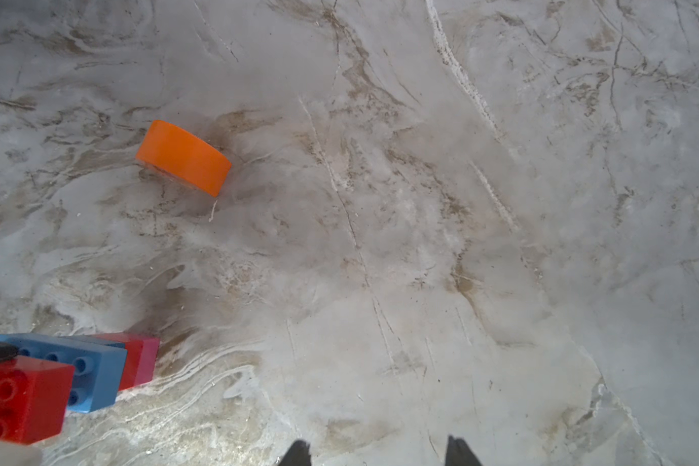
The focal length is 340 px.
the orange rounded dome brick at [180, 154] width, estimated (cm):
3
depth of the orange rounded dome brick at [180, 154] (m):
0.26
